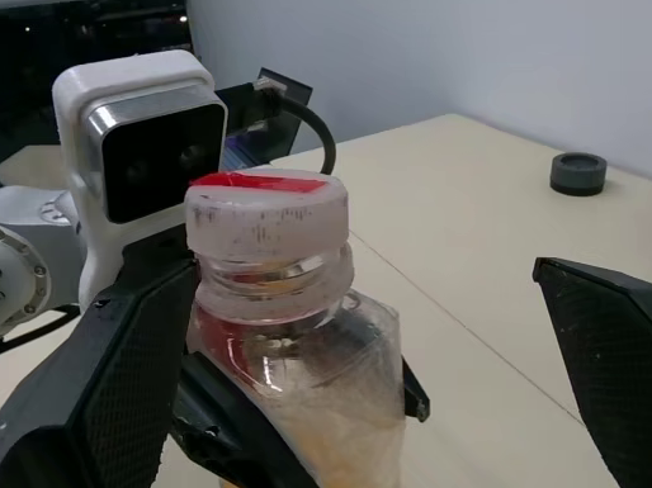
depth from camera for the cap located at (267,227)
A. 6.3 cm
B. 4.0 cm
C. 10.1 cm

C. 10.1 cm

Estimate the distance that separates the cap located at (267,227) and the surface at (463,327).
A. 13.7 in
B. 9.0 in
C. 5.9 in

A. 13.7 in

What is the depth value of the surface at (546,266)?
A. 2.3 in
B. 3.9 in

B. 3.9 in

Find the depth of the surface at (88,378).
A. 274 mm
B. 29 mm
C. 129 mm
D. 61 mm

D. 61 mm

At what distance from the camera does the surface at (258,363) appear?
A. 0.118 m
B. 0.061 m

A. 0.118 m

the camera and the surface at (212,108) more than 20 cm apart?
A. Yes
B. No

B. No

